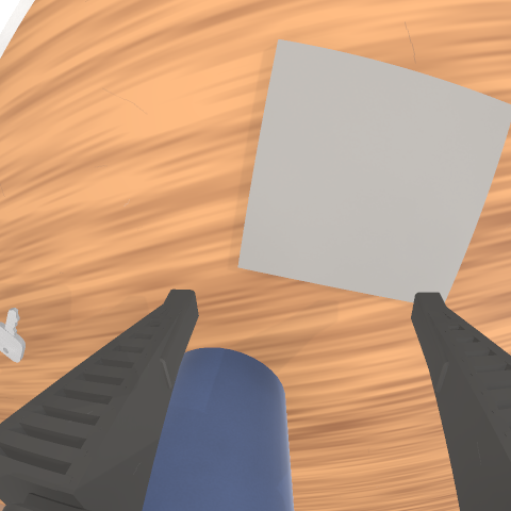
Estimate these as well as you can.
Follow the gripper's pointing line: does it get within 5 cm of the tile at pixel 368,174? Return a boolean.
True
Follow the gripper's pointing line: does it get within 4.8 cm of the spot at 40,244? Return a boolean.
False
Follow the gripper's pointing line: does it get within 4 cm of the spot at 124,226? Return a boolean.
False
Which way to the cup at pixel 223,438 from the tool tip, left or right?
Left.
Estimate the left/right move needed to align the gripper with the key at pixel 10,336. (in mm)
157 mm left.
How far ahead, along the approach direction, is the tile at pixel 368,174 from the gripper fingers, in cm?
About 2.4 cm.
